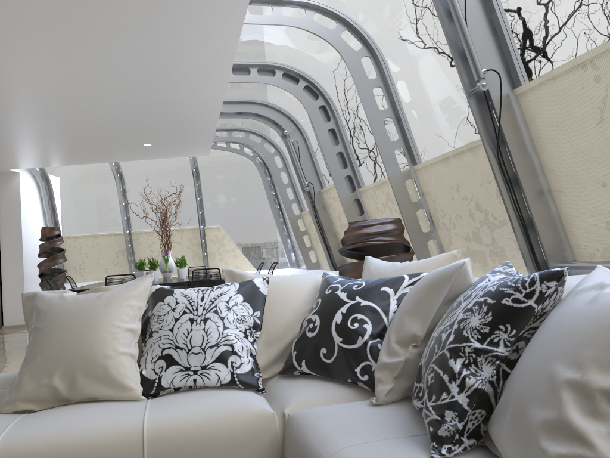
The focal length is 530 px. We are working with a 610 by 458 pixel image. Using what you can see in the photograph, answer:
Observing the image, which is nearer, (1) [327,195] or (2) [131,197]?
(1) [327,195]

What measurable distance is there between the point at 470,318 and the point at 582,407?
1.50 ft

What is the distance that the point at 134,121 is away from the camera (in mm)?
6963

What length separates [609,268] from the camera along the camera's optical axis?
290 cm

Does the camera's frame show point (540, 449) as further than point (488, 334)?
No

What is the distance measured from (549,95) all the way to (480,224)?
4.37 ft

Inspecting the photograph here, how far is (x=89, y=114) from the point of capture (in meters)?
6.53

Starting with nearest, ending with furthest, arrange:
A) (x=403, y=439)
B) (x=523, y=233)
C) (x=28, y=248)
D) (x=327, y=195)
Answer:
(x=403, y=439) → (x=523, y=233) → (x=327, y=195) → (x=28, y=248)

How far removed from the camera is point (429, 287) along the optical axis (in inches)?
69.3

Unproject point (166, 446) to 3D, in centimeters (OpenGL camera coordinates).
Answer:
(-46, -73, -177)

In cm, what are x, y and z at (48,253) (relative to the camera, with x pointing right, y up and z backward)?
(-480, -45, -988)

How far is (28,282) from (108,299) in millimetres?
8969

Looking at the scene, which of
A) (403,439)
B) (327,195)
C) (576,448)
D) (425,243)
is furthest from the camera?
(327,195)

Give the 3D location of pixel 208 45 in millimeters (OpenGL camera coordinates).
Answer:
(-852, 1622, -4677)

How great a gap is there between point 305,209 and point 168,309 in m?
7.00

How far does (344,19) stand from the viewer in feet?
15.6

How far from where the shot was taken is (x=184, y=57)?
4.91 metres

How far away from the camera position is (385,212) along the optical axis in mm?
5783

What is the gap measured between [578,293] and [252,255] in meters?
10.2

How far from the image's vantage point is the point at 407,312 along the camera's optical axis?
181 centimetres

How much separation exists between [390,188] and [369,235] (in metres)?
1.71

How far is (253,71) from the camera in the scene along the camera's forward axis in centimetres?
614

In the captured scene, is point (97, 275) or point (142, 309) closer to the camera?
point (142, 309)
